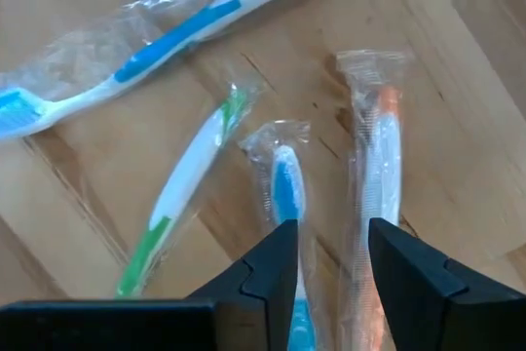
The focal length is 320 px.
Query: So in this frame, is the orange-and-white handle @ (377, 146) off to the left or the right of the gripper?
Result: right
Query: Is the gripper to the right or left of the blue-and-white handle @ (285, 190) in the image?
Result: right
